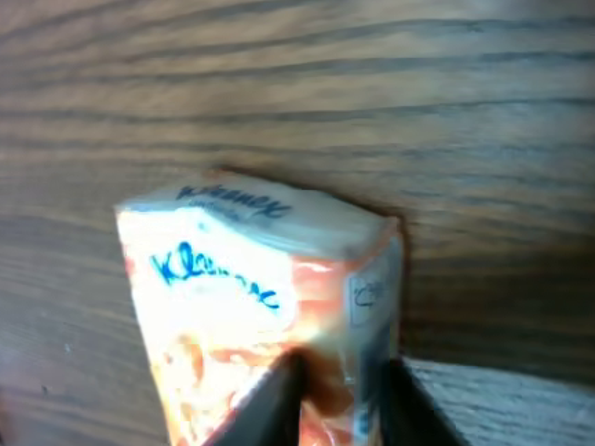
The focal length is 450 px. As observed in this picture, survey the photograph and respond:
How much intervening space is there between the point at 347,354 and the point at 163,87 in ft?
0.251

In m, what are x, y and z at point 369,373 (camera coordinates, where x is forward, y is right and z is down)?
(0.086, 0.014, 0.029)

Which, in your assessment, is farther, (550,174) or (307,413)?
(307,413)

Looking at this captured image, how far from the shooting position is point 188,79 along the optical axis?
0.106m

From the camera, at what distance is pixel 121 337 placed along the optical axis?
0.565ft

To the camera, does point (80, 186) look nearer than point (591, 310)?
No

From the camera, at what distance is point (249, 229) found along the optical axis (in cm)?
8.8

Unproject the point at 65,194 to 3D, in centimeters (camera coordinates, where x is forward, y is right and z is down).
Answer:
(15.5, -7.6, -0.9)

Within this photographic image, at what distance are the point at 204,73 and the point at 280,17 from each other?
0.024 metres

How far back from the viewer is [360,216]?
0.089 m

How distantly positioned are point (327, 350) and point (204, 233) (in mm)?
33

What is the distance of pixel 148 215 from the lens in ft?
0.325

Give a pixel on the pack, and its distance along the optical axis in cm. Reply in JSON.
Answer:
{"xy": [251, 300], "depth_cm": 9.1}

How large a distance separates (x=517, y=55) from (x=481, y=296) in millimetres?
45

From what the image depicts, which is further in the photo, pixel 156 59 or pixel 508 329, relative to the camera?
pixel 156 59

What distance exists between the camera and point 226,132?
0.106m

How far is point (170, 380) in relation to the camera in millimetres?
113

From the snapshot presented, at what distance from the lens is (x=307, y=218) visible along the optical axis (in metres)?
0.090
